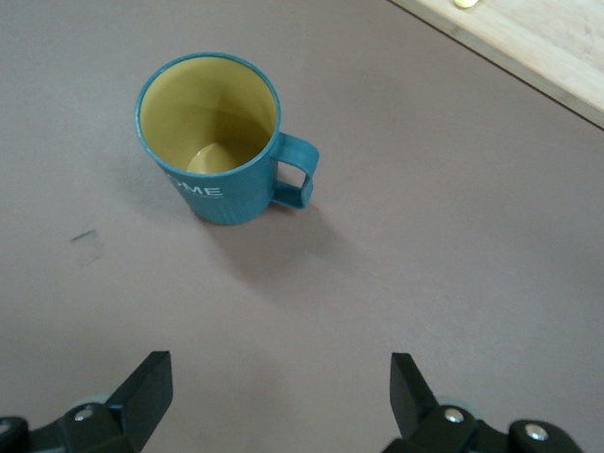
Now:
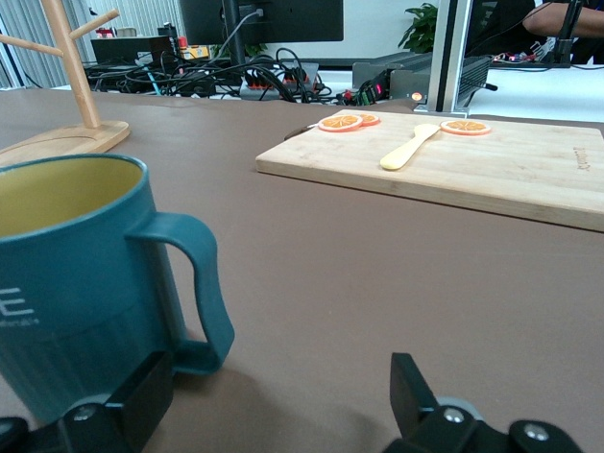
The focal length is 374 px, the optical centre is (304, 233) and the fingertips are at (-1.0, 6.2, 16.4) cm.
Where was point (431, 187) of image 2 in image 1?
[488, 44]
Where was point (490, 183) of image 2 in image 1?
[543, 52]
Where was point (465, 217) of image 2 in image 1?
[503, 84]
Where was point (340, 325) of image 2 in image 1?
[377, 180]
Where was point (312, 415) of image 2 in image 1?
[351, 237]
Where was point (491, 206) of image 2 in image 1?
[530, 79]
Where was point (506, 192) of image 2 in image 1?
[550, 69]
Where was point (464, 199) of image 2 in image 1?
[511, 64]
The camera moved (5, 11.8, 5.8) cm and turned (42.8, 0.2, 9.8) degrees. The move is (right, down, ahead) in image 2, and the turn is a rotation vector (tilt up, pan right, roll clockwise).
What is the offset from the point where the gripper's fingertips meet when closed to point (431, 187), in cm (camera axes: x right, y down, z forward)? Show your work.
Match in image 1: (488, 44)
Lens distortion: small
Corrected for the turn = (488, 44) rotated by (-42.8, -0.2, -9.8) degrees = (461, 313)
Shift in y = 313 - 187 = 126 px
Pixels from centre = 313 - 233 = 80 px
Depth = (focal length * move down - pixels from centre * move ahead) / shift = (374 * 11.8 - 80 * 5.8) / 126 = (4413.2 - 464) / 126 = 3949.2 / 126 = 31.3 cm
Right of the camera = (x - centre x) * depth / focal length = (431 - 304) * 31.3 / 374 = 10.6 cm
Down from the camera = (y - centre y) * depth / focal length = (187 - 233) * 31.3 / 374 = -3.8 cm
Offset = (right, down, depth) - fingertips = (10.6, -3.8, 31.3) - (-1.0, 6.2, 16.4) = (11.6, -10.0, 14.9) cm
Between the fingers? no
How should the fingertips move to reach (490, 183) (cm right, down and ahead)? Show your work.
Match in image 1: (543, 52)
Lens distortion: small
Corrected for the turn = (543, 52) rotated by (-42.8, -0.2, -9.8) degrees = (512, 311)
Shift in y = 311 - 183 = 128 px
Pixels from centre = 311 - 233 = 78 px
Depth = (focal length * move down - pixels from centre * move ahead) / shift = (374 * 11.8 - 78 * 5.8) / 128 = (4413.2 - 452.4) / 128 = 3960.8 / 128 = 30.9 cm
Right of the camera = (x - centre x) * depth / focal length = (490 - 304) * 30.9 / 374 = 15.4 cm
Down from the camera = (y - centre y) * depth / focal length = (183 - 233) * 30.9 / 374 = -4.1 cm
Offset = (right, down, depth) - fingertips = (15.4, -4.1, 30.9) - (-1.0, 6.2, 16.4) = (16.4, -10.3, 14.5) cm
Between the fingers? no
